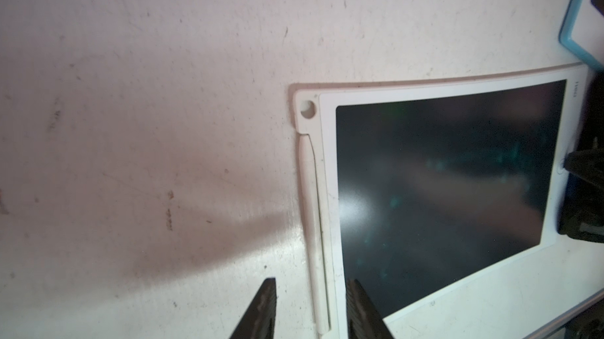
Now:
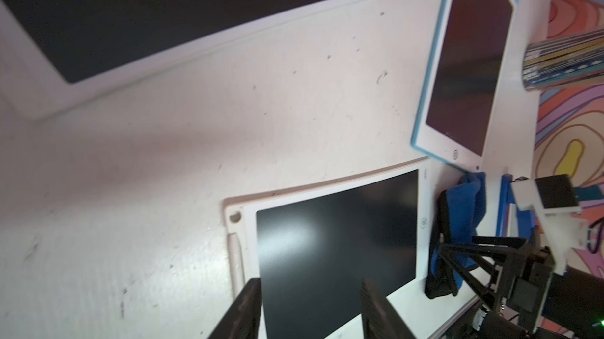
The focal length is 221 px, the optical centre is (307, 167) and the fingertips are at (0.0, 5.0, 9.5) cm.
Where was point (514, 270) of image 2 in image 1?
out of view
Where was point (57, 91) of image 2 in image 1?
out of view
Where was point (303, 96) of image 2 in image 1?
out of view
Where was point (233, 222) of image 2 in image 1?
[305, 118]
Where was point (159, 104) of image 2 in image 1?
out of view
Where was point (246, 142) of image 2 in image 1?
out of view
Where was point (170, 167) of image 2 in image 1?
[221, 21]
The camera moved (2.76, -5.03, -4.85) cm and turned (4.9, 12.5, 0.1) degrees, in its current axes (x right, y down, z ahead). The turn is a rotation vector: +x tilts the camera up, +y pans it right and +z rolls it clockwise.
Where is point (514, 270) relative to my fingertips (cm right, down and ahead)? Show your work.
Same point in image 1: out of view, so can't triangulate
Estimated depth ≈ 22.9 cm
Right of the camera ≈ 21.5 cm
Down from the camera ≈ 10.1 cm
Offset = (right, down, depth) - fingertips = (21.5, 10.1, 22.9) - (0.0, 5.0, 9.5) = (21.5, 5.1, 13.4) cm
Between the fingers? no
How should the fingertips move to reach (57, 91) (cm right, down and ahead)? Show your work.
Same point in image 1: out of view, so can't triangulate
Estimated depth ≈ 10.8 cm
Right of the camera ≈ -12.3 cm
Down from the camera ≈ -3.5 cm
Offset = (right, down, depth) - fingertips = (-12.3, -3.5, 10.8) - (0.0, 5.0, 9.5) = (-12.3, -8.5, 1.3) cm
Between the fingers? no
